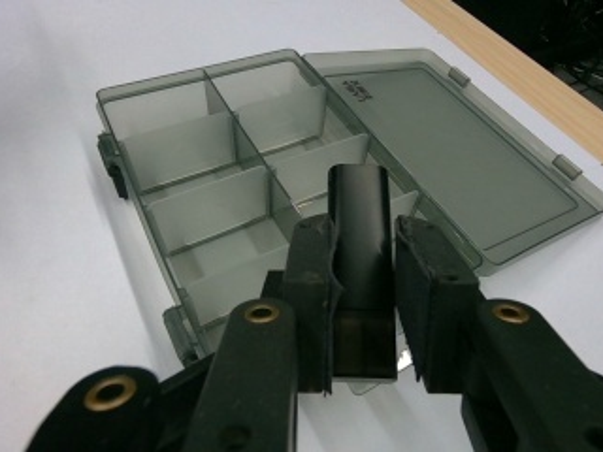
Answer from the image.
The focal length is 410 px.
Checking pixel (364,415) against pixel (577,419), the farther from the camera turns out to be pixel (364,415).
From where the picture was taken, pixel (464,29) is about 43 cm away.
The estimated distance from pixel (570,66) to pixel (577,419) is 204 cm.
Seen from the camera, pixel (570,66) lies further off than pixel (115,264) by about 140 cm.
Pixel (590,44) appears at a camera distance of 158 cm.
Along the camera's viewing axis, pixel (530,23) is 138 cm out.
